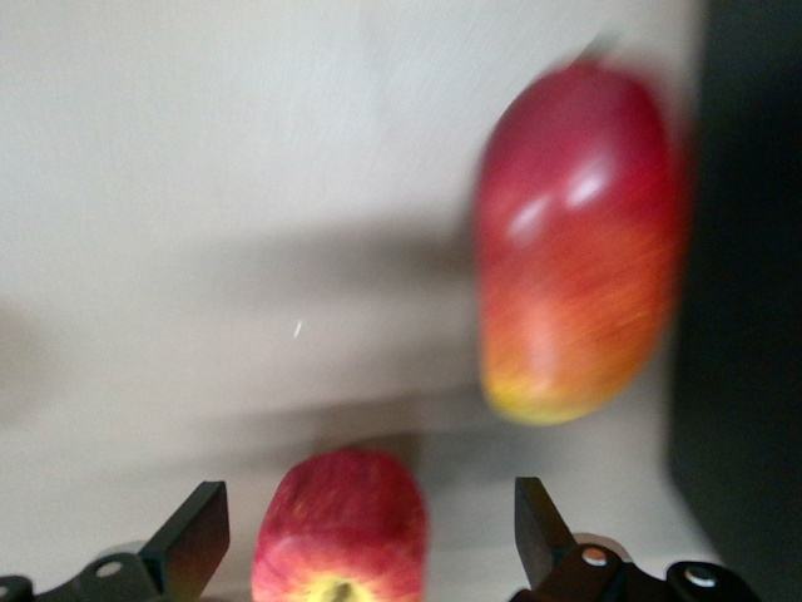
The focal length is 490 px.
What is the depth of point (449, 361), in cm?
20.3
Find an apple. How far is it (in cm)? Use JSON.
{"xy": [338, 528], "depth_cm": 16.1}
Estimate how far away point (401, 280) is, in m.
0.194
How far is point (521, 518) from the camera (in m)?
0.141
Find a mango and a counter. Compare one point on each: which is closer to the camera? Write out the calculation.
Mango: at (578, 246), depth ≈ 13.3 cm
Counter: at (188, 190), depth ≈ 18.4 cm
Compare the depths: 13.3 < 18.4
Closer to the camera: mango
